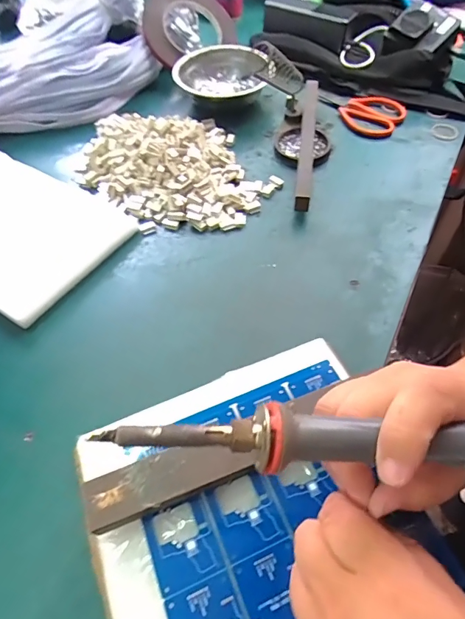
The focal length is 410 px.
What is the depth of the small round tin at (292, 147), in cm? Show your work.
Edge pixels: (273, 147), (331, 147)
Physical span ~ 6.8 cm
Span in pixels = 331 - 273 = 58 px
Depth = focal length * physical span / span in pixels = 410 * 6.8 / 58 = 48.1 cm
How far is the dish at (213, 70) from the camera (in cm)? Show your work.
Edge pixels: (172, 67), (266, 67)
Physical span ~ 12.4 cm
Span in pixels = 266 - 172 = 94 px
Depth = focal length * physical span / span in pixels = 410 * 12.4 / 94 = 54.1 cm
